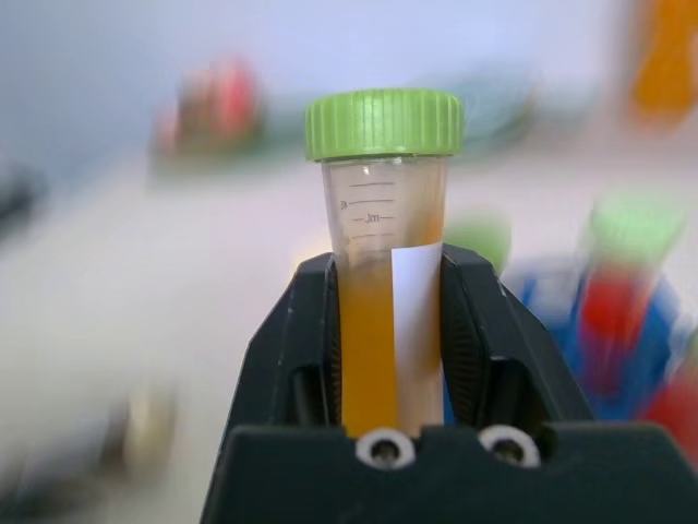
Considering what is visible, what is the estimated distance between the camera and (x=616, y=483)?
0.049m

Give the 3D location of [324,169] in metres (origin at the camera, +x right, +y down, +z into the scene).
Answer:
(-0.004, -0.019, 0.088)

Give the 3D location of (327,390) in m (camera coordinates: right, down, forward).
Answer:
(-0.003, 0.020, 0.068)

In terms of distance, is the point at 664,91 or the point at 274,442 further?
the point at 664,91

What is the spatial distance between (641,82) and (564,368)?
21.55 inches

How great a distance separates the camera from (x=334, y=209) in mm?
89

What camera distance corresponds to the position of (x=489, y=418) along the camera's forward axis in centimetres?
6.9

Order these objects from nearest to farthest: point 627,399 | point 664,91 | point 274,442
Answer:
point 274,442, point 627,399, point 664,91

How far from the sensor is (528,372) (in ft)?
0.206

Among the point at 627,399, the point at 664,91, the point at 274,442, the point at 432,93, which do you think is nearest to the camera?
the point at 274,442

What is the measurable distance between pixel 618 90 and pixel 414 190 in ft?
2.002

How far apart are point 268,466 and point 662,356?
0.218 metres

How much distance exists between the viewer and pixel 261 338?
0.071m

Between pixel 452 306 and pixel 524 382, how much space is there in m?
0.022

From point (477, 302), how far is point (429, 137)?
1.22 inches

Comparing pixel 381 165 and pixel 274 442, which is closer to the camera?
pixel 274 442

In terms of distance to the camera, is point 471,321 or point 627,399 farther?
point 627,399

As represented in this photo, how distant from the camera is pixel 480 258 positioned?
0.089 meters

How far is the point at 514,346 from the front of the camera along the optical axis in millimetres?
66

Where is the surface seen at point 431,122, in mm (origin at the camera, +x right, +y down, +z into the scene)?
(16, -25, 78)

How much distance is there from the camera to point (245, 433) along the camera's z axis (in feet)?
0.192

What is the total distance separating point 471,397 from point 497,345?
11 mm

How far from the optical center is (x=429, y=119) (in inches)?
3.08
